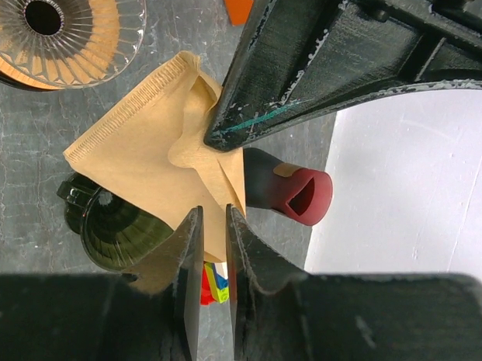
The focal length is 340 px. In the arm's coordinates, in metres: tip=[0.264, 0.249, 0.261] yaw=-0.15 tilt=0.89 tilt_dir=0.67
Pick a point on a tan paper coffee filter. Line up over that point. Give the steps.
Tan paper coffee filter: pixel (140, 151)
Where the gripper would land: (164, 190)
Offset right in the picture ~ -0.011 m
Offset up in the picture ~ 0.023 m
Picture right, in the arm's axes = (cos(yaw), sin(yaw)) = (cos(-0.15), sin(-0.15)) = (0.989, -0.149)
Picture up, in the arm's axes = (-sin(yaw), cos(yaw)) = (0.149, 0.989)
Move = offset right * picture right + offset up * picture up = -0.011 * (0.989, -0.149) + 0.023 * (0.149, 0.989) = (-0.007, 0.024) m
Target = tip + move = (0.264, 0.249) + (-0.007, 0.024) = (0.257, 0.273) m
Distance to move = sqrt((-0.007)**2 + 0.024**2) = 0.025 m
Lined up before the move (within 0.02 m)? 0.025 >= 0.02, so no
